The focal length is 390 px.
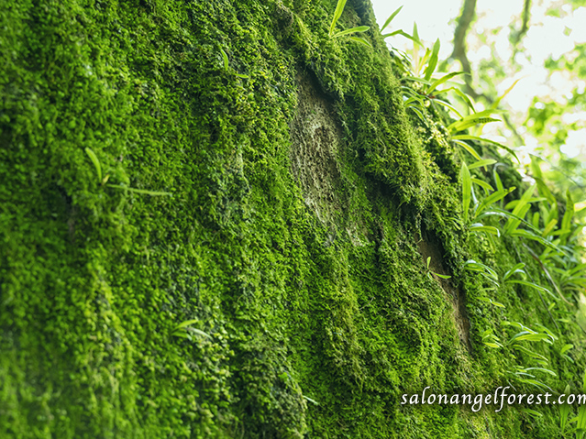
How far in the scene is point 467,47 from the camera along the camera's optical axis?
666 centimetres

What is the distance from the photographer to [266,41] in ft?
5.19

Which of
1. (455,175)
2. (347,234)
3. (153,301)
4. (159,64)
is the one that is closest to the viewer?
(153,301)

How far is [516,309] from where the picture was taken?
7.43 feet

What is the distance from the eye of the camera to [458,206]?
81.7 inches

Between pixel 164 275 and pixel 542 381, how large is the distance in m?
2.07

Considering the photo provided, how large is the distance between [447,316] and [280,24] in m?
1.47

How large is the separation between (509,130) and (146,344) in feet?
27.9

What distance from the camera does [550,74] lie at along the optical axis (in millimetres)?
8978

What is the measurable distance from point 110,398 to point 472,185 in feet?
7.57

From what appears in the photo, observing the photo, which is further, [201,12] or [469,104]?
[469,104]

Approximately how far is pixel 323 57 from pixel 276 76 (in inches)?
12.2

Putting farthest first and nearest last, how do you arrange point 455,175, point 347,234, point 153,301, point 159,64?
1. point 455,175
2. point 347,234
3. point 159,64
4. point 153,301

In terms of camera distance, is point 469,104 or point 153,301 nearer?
point 153,301

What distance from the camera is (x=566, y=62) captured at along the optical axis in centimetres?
838

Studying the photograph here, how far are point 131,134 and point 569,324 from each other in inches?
117

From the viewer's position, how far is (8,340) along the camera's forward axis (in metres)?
0.78

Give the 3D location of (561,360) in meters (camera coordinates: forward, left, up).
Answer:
(2.36, -1.63, -0.86)

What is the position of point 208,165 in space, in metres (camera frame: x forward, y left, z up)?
(1.23, 0.27, 0.17)

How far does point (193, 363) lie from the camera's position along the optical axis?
1026mm

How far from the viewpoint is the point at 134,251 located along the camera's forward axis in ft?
3.36

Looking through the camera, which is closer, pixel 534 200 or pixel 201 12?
pixel 201 12

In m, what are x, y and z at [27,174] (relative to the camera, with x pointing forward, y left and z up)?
(0.90, 0.63, 0.11)
